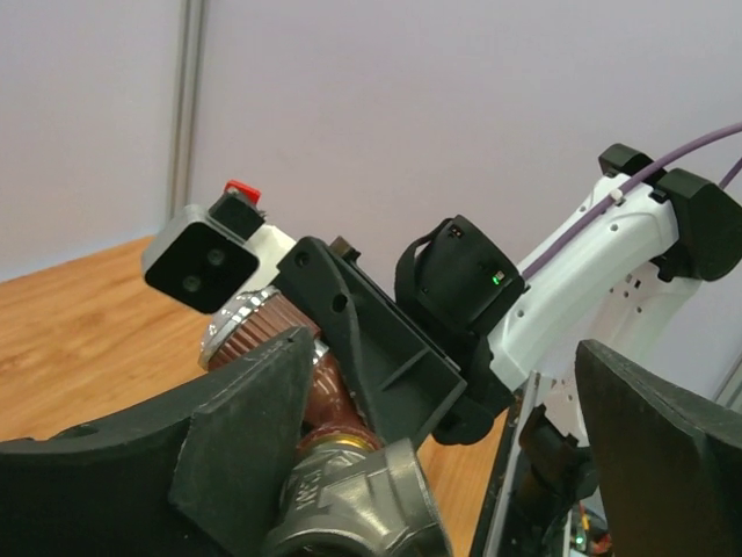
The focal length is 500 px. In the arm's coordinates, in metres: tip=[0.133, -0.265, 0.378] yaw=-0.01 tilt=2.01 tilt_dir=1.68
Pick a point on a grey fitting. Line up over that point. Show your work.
Grey fitting: pixel (361, 511)
Where the gripper would land: below the image
Error right in the image ≈ -0.014 m
Error up in the image ≈ -0.064 m, after correcting for the viewing angle (in raw pixels, the point is above the landing spot)
Image right, in the arm's axes = (cos(yaw), sin(yaw)) = (cos(-0.01), sin(-0.01)) = (1.000, -0.010)
Image up, in the arm's axes = (-sin(yaw), cos(yaw)) = (0.010, 1.000)
Move = error right * image right + error up * image up = -0.014 * (1.000, -0.010) + (-0.064) * (0.010, 1.000) = (-0.015, -0.064) m
New position = tip + move = (0.133, -0.265) + (-0.015, -0.064) = (0.118, -0.329) m
Distance to move = sqrt((-0.015)^2 + (-0.064)^2) = 0.066 m
Already lined up (within 0.02 m)? 0.066 >= 0.02, so no
